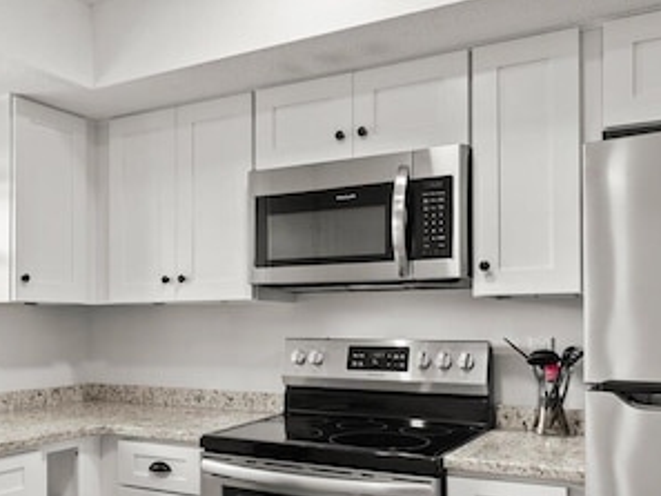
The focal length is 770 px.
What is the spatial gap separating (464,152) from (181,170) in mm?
1143

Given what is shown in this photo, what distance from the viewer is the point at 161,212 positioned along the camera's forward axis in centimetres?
312

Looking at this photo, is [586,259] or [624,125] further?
[624,125]

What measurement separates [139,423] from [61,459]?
1.08ft

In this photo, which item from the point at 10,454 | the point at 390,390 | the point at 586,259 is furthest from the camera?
the point at 390,390

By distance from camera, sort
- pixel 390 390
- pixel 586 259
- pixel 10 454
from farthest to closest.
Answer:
pixel 390 390, pixel 10 454, pixel 586 259

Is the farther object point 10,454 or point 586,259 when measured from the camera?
point 10,454

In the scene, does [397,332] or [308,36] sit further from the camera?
[397,332]

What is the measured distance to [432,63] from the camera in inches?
105

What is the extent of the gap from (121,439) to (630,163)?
6.18 ft

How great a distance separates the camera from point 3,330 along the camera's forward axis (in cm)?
310

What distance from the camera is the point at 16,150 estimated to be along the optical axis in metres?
2.86

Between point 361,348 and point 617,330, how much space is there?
4.17 ft

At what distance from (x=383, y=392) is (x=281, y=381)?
0.46 meters

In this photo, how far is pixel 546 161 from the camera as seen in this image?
8.18ft

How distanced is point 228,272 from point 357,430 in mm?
790

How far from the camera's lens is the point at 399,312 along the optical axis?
9.64 feet

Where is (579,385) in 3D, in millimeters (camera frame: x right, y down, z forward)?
(803, 461, 2636)

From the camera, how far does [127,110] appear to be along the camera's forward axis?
3.17 metres

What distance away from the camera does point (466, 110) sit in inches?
103

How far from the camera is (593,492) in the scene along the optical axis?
1.76 meters

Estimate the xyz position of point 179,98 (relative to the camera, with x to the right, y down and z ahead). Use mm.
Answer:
(-602, -580, 3029)

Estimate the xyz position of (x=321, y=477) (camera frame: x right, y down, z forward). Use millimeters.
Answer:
(-30, 684, 2257)
